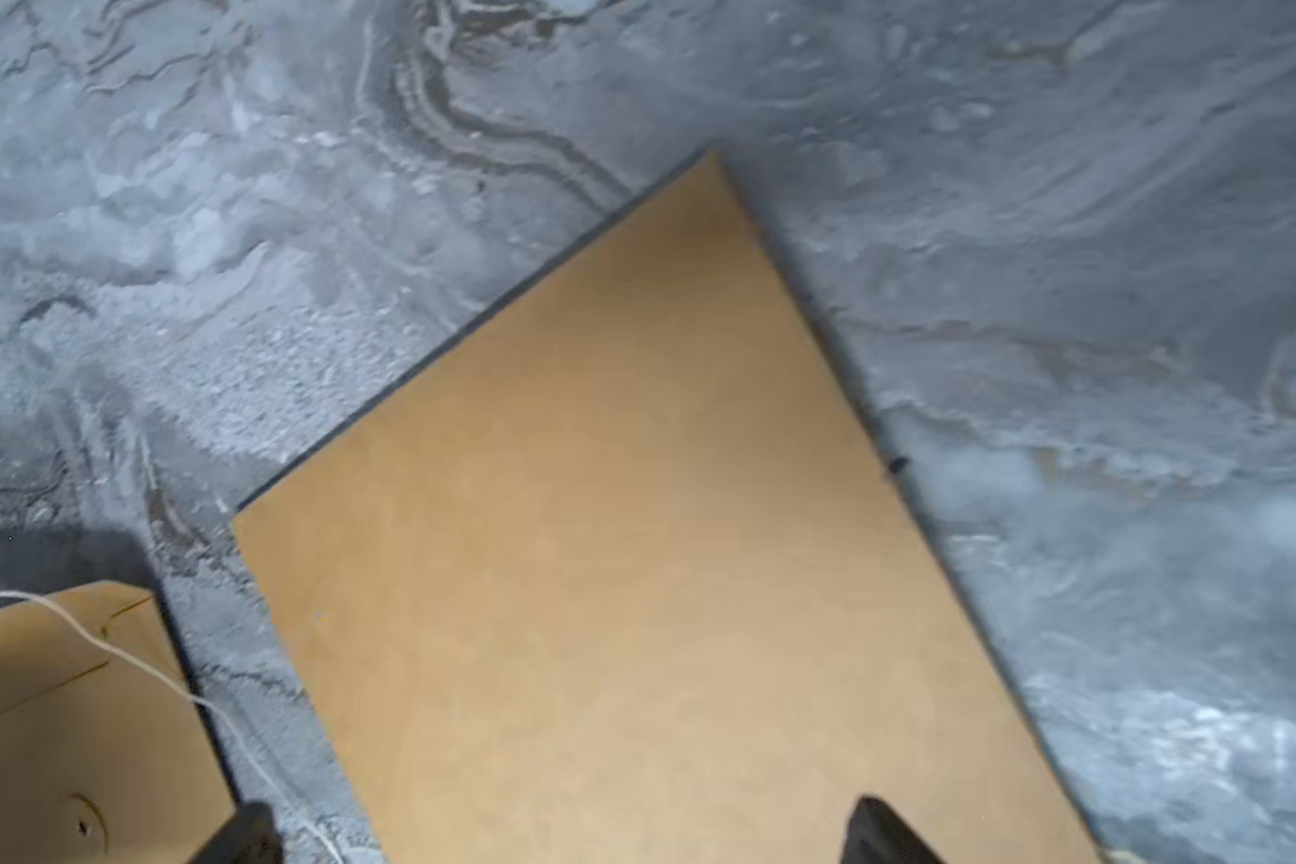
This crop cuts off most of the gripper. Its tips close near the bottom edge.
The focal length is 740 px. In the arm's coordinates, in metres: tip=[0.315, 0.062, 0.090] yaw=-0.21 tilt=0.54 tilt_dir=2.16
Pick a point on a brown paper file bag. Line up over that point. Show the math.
Brown paper file bag: pixel (624, 624)
Going straight down, the gripper lands at: (711, 626)
Offset right in the picture ≈ -0.021 m
Offset up in the picture ≈ -0.002 m
Picture right, in the arm's axes = (cos(yaw), sin(yaw)) = (cos(-0.21), sin(-0.21)) = (0.978, -0.208)
Picture up, in the arm's axes = (-sin(yaw), cos(yaw)) = (0.208, 0.978)
Move = offset right × picture right + offset up × picture up = -0.021 × (0.978, -0.208) + (-0.002) × (0.208, 0.978) = (-0.021, 0.002) m
Goal = tip + move = (0.315, 0.062) + (-0.021, 0.002) = (0.294, 0.064) m
Distance to move = √((-0.021)² + 0.002²) = 0.021 m
Lined up to begin with (within 0.02 m)? 0.021 ≥ 0.02, so no
